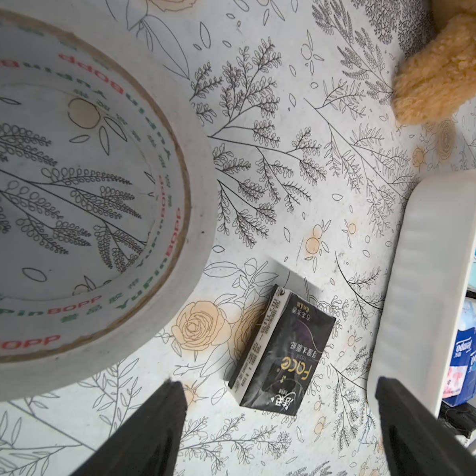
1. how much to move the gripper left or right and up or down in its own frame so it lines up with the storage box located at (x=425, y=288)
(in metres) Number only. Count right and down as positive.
0.118, 0.040
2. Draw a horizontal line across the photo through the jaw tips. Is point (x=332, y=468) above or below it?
below
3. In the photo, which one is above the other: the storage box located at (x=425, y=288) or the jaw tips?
the storage box located at (x=425, y=288)
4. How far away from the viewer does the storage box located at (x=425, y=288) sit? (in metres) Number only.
0.212
